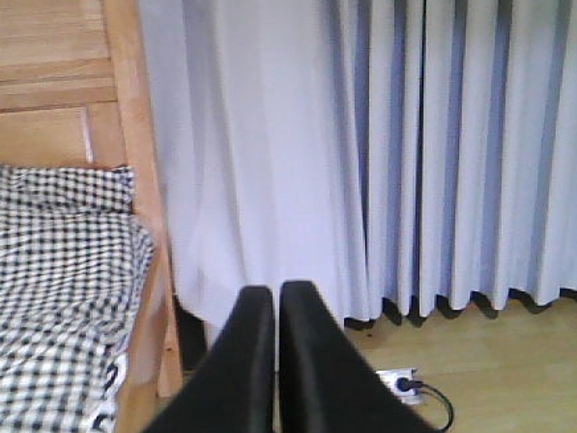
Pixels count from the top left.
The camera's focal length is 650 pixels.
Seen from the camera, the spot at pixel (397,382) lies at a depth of 5.3ft.
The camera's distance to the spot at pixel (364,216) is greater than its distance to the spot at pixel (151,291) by 1.5ft.
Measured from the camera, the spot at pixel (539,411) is 5.1ft away.
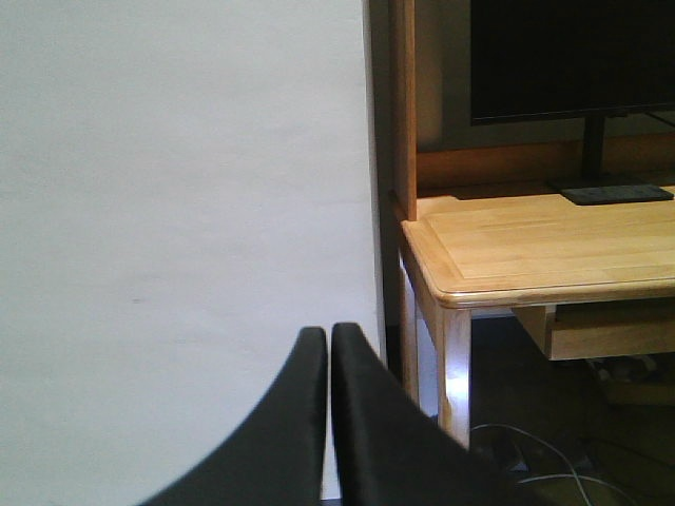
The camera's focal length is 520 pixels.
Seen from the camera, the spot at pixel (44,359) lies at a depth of 3.3ft.
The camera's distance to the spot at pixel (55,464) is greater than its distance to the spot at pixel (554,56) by 0.6ft.
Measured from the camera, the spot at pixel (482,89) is 3.1ft away.
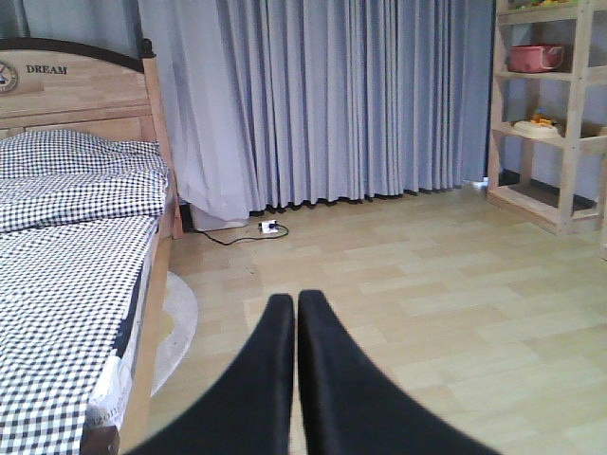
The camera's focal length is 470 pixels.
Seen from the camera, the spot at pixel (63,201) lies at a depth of 5.7ft.
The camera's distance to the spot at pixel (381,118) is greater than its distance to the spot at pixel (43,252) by 5.4ft.
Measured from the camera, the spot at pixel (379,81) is 10.0ft away.
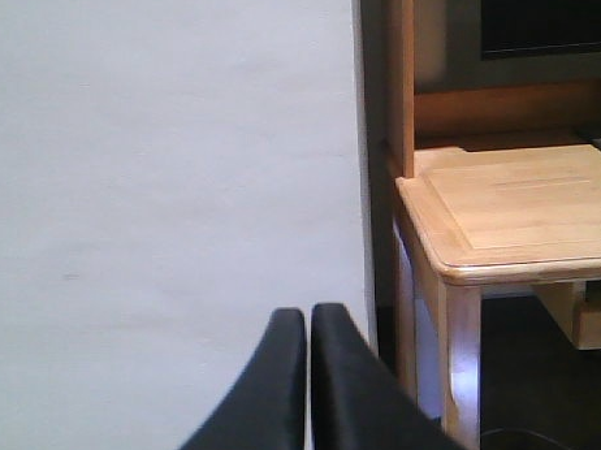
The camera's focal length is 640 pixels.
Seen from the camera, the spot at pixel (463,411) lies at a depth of 2.5ft.
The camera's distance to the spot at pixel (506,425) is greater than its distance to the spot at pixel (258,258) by 1.7ft.
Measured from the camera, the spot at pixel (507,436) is 4.9ft away.
